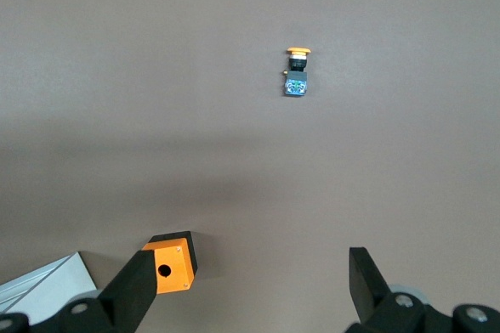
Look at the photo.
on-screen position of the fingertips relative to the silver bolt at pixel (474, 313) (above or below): above
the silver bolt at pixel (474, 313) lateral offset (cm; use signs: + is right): 6.8
